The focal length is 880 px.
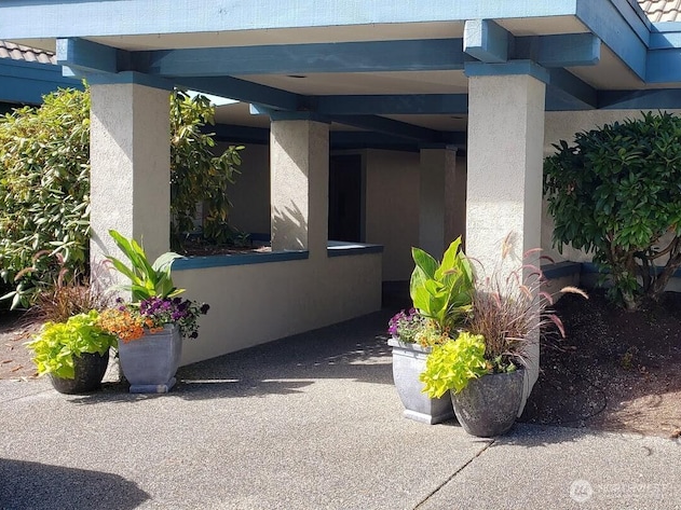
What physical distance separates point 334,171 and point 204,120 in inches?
252

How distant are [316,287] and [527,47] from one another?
4.90m

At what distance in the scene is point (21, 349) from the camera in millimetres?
9135

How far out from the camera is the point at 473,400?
19.2 ft

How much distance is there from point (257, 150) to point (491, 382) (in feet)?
33.3

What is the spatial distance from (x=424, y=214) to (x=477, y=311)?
28.4ft

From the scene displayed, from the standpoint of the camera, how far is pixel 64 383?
7.06m

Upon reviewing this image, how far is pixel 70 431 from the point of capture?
19.9ft

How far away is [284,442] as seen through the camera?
5.82 m

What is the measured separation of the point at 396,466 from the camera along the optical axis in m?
5.34

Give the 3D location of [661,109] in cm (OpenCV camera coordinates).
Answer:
(321, -146, 883)

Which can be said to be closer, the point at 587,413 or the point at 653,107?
the point at 587,413

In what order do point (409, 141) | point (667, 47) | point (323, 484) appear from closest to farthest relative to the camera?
point (323, 484) < point (667, 47) < point (409, 141)

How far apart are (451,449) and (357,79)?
14.3 ft

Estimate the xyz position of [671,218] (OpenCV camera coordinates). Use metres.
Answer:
(2.69, -0.30, 7.16)

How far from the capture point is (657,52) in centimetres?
815

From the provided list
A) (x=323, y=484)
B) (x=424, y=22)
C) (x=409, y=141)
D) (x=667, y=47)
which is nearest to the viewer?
(x=323, y=484)

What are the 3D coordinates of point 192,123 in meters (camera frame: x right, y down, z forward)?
(-1.57, -1.40, 9.38)

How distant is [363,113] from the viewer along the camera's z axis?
10.3 meters

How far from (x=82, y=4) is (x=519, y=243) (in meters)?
3.99

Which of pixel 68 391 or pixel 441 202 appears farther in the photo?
pixel 441 202

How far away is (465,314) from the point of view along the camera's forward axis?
6216mm

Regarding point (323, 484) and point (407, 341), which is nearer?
point (323, 484)
